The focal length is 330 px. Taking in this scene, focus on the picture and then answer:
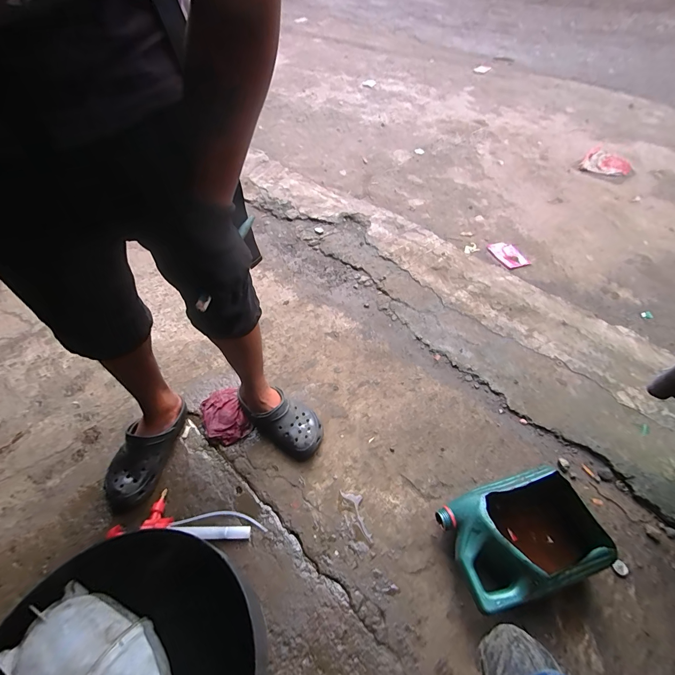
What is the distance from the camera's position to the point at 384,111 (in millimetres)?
2138

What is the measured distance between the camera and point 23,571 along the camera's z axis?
0.66 meters

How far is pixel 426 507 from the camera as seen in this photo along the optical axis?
2.401ft

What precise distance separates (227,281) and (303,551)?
57.5 cm

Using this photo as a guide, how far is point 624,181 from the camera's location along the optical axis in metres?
1.68

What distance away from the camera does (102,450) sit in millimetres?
814

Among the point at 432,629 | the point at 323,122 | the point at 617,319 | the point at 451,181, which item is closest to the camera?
the point at 432,629

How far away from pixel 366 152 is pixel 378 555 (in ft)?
6.28

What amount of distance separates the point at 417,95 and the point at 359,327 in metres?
2.15

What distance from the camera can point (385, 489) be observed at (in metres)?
0.76

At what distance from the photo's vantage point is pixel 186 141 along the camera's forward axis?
0.40 m

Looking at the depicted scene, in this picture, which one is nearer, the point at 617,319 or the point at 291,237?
the point at 617,319

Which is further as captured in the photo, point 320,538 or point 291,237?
point 291,237

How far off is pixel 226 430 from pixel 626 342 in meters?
1.21

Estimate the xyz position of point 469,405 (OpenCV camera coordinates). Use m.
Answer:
(0.369, 0.189, 0.910)

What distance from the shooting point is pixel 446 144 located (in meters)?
1.93

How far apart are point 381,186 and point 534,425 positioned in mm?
1293

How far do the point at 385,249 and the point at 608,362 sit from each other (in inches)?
32.74

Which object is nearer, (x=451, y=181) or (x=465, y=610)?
(x=465, y=610)

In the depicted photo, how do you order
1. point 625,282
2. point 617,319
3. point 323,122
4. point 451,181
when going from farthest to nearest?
1. point 323,122
2. point 451,181
3. point 625,282
4. point 617,319

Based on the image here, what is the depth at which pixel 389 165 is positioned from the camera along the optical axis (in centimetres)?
176.4

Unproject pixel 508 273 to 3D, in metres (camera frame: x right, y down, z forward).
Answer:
(0.652, -0.245, 1.239)

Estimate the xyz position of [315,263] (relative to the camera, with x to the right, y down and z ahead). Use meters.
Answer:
(-0.088, -0.303, 1.323)
